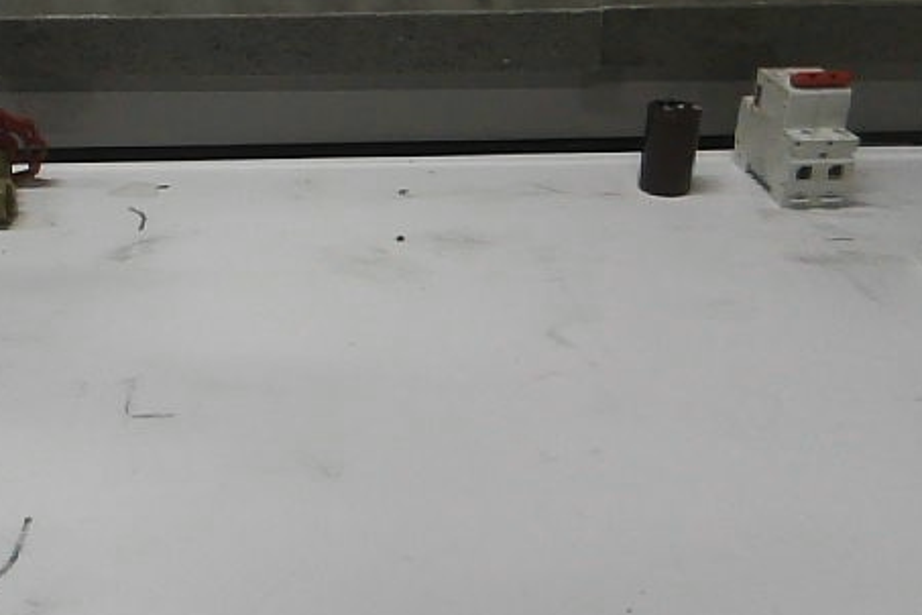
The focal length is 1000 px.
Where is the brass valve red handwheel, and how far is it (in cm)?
(1, 149), 59.8 cm
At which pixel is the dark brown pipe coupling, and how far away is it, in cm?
(672, 127), 57.4 cm
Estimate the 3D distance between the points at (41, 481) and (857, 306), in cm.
37.5
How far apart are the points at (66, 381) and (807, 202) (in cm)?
41.6
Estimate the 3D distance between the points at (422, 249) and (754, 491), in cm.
22.6
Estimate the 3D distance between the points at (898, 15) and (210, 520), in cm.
53.1
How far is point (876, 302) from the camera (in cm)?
47.9
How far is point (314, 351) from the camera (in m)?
0.448
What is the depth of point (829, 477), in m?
0.361
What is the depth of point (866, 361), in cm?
43.2
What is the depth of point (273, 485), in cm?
36.3
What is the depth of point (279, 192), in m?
0.617
